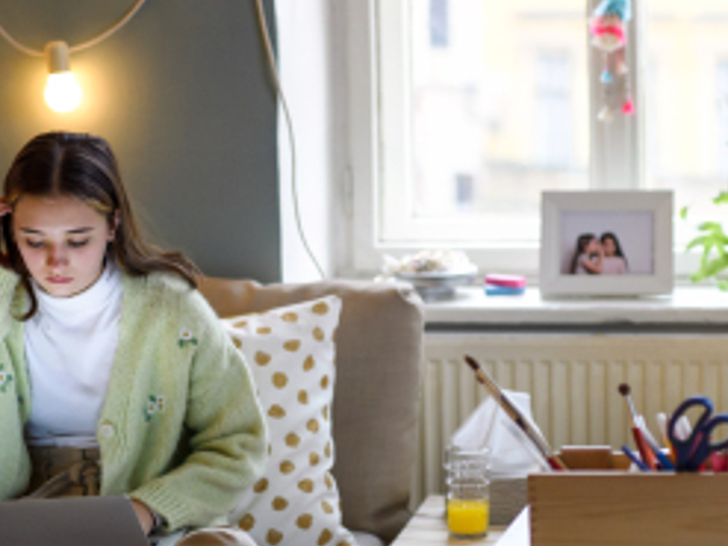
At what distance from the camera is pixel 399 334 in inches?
91.6

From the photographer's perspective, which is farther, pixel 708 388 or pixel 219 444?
pixel 708 388

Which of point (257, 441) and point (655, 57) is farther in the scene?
point (655, 57)

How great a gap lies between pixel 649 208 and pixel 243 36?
87 cm

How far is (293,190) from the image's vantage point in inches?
105

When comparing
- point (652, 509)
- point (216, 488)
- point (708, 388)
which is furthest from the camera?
point (708, 388)

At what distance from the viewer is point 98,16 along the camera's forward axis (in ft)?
8.56

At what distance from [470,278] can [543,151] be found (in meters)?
0.36

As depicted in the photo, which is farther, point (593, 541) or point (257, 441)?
point (257, 441)

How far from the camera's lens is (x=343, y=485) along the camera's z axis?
2316 millimetres

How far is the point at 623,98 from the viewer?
2797 millimetres

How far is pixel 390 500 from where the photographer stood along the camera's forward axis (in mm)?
2326

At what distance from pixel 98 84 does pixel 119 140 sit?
113mm

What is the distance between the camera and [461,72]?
2946mm

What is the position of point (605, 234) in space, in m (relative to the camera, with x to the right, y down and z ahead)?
(0.49, -0.08, 2.70)

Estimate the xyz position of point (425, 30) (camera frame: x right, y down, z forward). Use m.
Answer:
(0.14, -0.53, 2.96)

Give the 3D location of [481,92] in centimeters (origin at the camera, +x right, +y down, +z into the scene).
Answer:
(26, -39, 294)

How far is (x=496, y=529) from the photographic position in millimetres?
2218

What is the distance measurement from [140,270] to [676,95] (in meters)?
1.34

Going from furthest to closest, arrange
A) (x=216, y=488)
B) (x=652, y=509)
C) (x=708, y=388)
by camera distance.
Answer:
(x=708, y=388)
(x=216, y=488)
(x=652, y=509)

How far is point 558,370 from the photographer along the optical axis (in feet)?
8.58

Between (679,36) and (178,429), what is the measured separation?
145 centimetres

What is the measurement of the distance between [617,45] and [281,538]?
4.04ft
